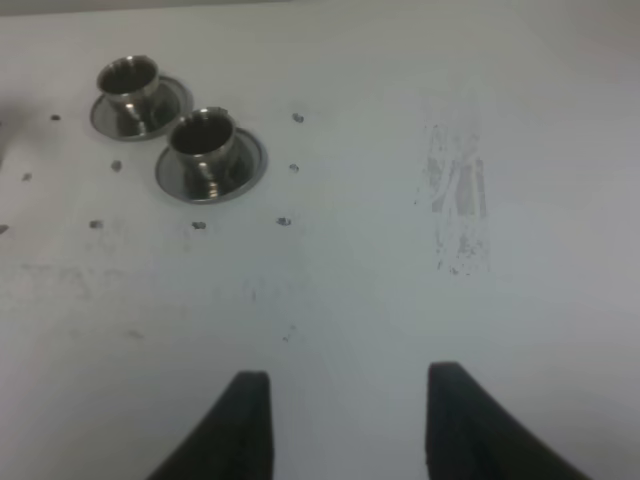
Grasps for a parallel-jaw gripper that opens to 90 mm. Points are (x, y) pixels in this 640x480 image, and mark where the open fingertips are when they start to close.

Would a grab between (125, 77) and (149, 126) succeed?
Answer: Yes

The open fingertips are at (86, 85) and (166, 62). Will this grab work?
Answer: No

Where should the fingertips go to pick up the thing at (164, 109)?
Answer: [[96, 114], [179, 87]]

